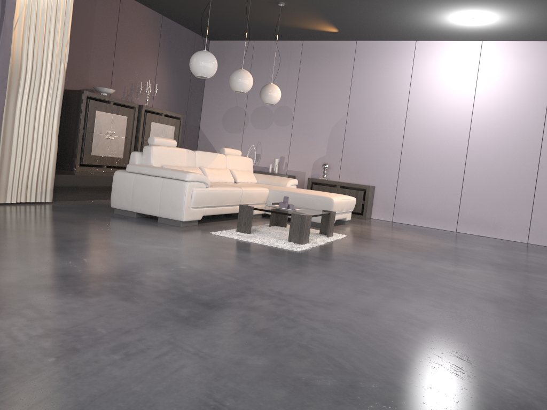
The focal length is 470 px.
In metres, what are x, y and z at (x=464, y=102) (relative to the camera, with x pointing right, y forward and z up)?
(3.00, 7.42, 1.24)

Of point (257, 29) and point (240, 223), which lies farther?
point (257, 29)

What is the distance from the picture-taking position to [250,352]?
1.76 m

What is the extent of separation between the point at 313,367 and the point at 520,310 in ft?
6.03

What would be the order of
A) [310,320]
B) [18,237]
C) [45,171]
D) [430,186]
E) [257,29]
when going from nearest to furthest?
[310,320]
[18,237]
[45,171]
[430,186]
[257,29]

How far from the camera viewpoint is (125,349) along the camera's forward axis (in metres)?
1.66

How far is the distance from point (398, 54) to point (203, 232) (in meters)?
5.11

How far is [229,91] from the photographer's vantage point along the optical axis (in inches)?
362

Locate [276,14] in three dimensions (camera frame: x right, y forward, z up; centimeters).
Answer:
(5, 727, 257)

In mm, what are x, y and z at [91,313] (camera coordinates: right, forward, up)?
(-756, 1965, -549)

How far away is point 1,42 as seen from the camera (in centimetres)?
422

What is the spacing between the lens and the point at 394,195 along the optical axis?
309 inches

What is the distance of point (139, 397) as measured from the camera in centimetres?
135

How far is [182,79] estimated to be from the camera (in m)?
8.79

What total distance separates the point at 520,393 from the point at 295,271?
5.56 feet

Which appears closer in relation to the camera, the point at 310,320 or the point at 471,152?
the point at 310,320

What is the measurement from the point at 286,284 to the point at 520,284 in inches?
83.3

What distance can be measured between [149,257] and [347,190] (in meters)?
5.06

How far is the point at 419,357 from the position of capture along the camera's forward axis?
1.92m

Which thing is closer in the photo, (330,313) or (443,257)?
(330,313)

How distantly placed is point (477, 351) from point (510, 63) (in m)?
6.29

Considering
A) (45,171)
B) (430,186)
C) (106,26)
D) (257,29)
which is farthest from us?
(257,29)

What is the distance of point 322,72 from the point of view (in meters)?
8.42
